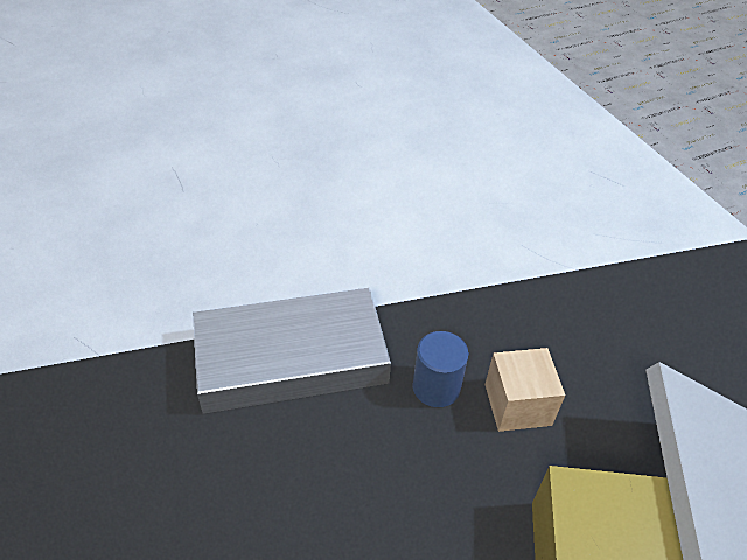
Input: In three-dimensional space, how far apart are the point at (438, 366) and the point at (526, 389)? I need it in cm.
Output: 5 centimeters.
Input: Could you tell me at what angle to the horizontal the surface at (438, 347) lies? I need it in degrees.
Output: 0°.
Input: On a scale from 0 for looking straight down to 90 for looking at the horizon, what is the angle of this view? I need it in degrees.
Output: 42°.
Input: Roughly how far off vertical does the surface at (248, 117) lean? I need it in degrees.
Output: 90°.
